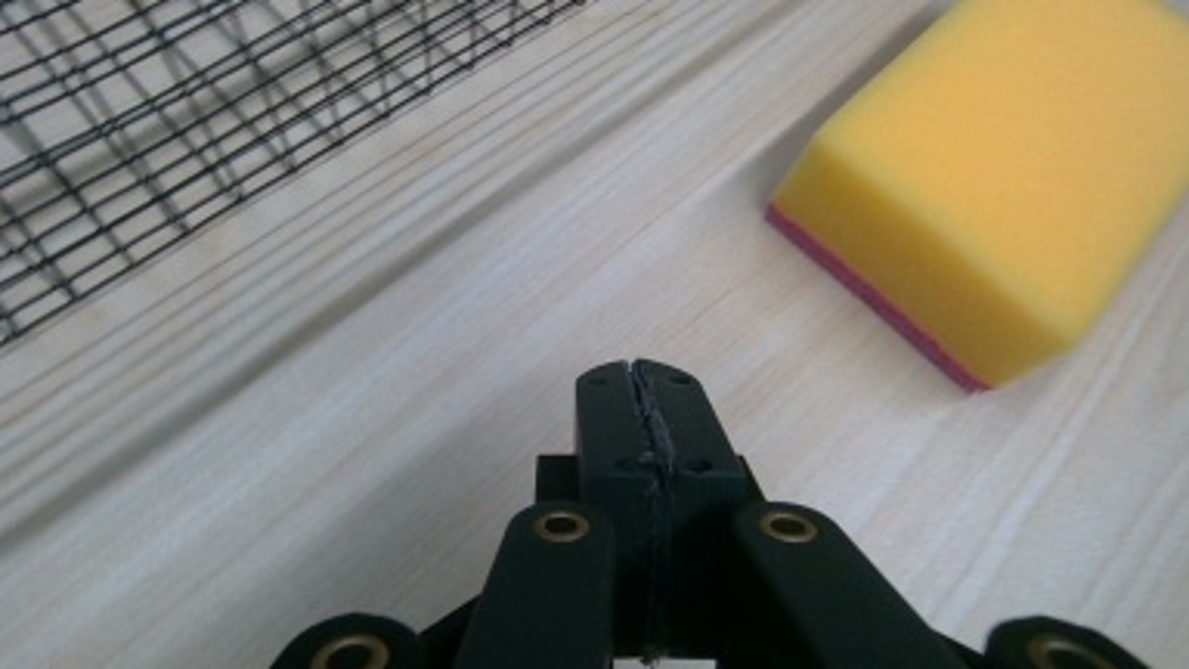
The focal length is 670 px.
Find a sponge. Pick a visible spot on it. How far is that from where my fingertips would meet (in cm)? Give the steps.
Where the fingertips would meet: at (630, 416), depth ~ 11.4 cm
Sponge: at (1014, 171), depth ~ 14.8 cm
Forward = object depth - fingertip depth = 14.8 - 11.4 = 3.4 cm
Right of the fingertips ~ 8.8 cm
Down from the fingertips ~ -5.2 cm
Straight-line distance = sqrt(forward**2 + right**2 + down**2) = sqrt(3.4**2 + 8.8**2 + (-5.2)**2) = 10.8 cm
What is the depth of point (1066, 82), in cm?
16.1
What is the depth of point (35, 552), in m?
0.126
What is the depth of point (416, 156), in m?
0.166
